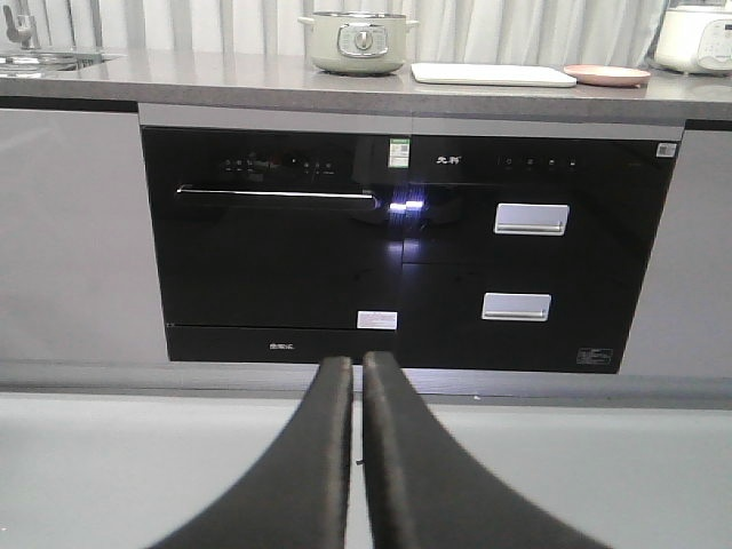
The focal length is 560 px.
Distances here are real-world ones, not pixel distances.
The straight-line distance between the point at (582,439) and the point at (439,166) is 0.8 meters.
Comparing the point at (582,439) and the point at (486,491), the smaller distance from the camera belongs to the point at (486,491).
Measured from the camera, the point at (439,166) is 1.3 meters away.
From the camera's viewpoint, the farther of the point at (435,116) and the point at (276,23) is the point at (276,23).
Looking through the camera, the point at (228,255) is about 1.3 meters away.
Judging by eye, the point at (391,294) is 1.4 meters from the camera.
